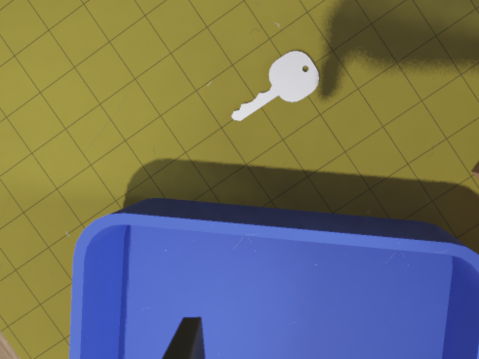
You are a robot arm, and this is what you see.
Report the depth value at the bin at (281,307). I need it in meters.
0.299 meters

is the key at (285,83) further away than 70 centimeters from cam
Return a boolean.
False

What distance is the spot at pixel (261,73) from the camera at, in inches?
11.4 inches

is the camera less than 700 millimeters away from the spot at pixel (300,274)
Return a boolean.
True

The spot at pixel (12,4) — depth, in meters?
0.308 meters

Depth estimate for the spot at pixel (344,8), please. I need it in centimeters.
27.7 centimeters

